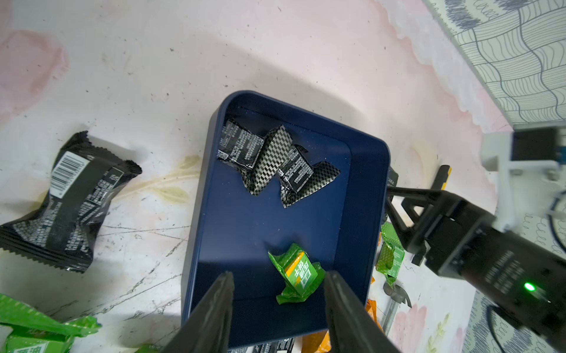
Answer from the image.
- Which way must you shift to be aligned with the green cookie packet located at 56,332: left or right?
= left
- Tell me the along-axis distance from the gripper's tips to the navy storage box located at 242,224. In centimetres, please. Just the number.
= 10.0
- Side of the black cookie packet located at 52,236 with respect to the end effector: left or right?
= left
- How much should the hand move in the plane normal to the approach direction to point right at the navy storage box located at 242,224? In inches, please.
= 1.5 left, 2.0 down
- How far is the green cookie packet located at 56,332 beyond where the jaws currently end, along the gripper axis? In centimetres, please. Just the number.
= 1.2
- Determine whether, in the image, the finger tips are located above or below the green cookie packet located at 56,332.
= above
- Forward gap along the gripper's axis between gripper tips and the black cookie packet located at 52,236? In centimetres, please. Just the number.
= 3.5
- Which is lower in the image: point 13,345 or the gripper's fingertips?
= point 13,345
